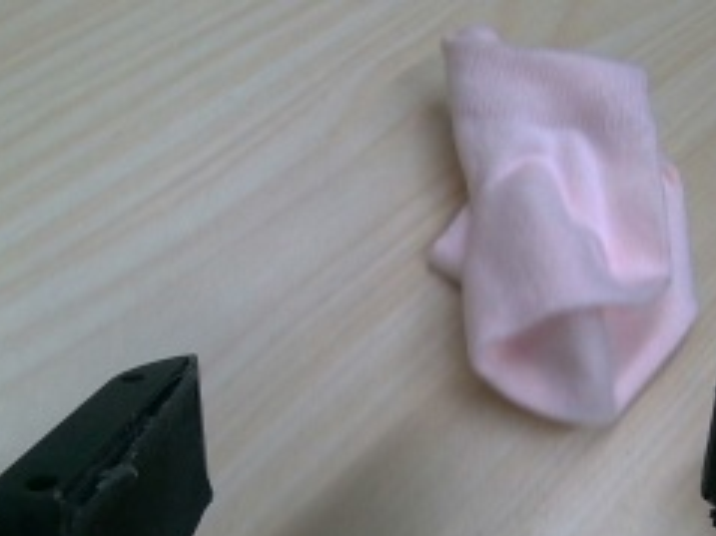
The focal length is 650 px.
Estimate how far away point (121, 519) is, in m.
0.072
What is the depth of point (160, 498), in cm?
8.2
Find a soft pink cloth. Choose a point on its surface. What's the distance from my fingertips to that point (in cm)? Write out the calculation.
Where the fingertips would meet: at (457, 402), depth ≈ 11.4 cm
Soft pink cloth: at (561, 247), depth ≈ 14.7 cm
Ahead = object depth − fingertip depth = 14.7 − 11.4 = 3.3 cm
Right of the fingertips ≈ 2.7 cm
Down from the fingertips ≈ -3.3 cm
Distance = √(ahead² + right² + down²) = √(3.3² + 2.7² + (-3.3)²) = 5.4 cm
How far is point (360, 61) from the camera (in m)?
0.193
